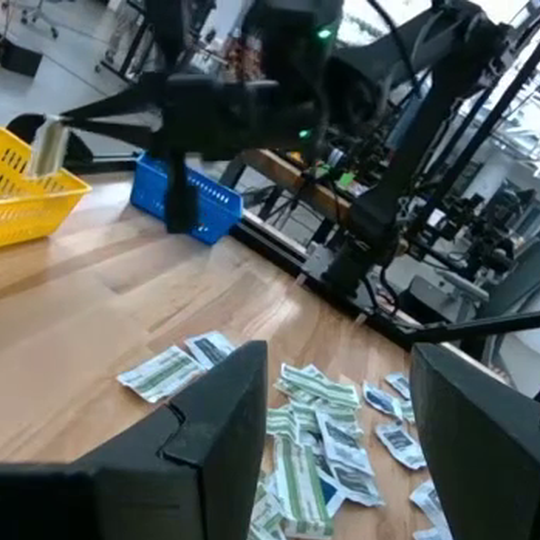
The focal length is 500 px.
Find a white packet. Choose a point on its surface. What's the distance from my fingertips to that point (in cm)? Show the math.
Where the fingertips would meet: pixel (340, 371), depth ~ 11.0 cm
White packet: pixel (403, 446), depth ~ 49.7 cm
Forward = object depth - fingertip depth = 49.7 - 11.0 = 38.7 cm
Right of the fingertips ~ 9.8 cm
Down from the fingertips ~ 14.3 cm
Straight-line distance = sqrt(forward**2 + right**2 + down**2) = sqrt(38.7**2 + 9.8**2 + 14.3**2) = 42.4 cm
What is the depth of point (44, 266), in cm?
42.5
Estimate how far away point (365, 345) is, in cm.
68.1
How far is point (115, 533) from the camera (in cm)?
3.6
